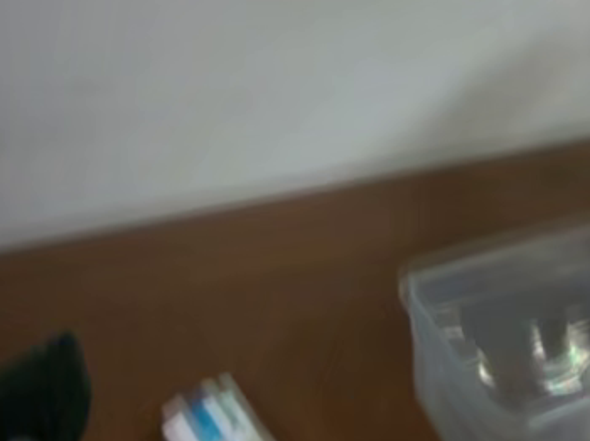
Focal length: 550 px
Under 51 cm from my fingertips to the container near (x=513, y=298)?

yes

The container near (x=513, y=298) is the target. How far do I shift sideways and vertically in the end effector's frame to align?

right by 12.1 cm and down by 20.5 cm

